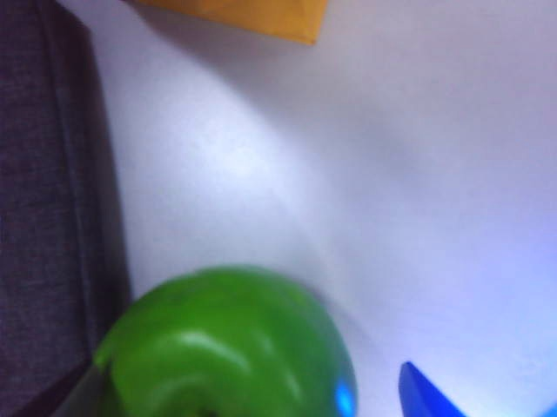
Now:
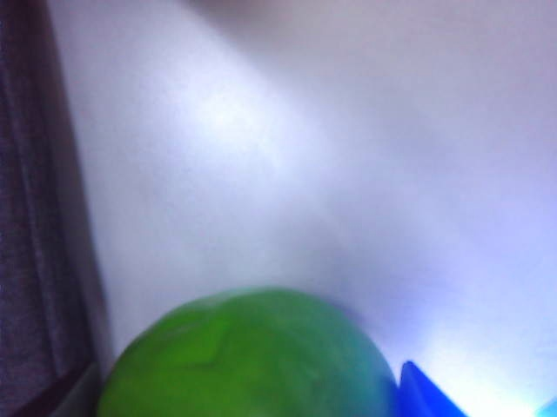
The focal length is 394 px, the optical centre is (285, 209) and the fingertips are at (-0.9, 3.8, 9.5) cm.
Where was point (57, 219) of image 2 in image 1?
[100, 241]
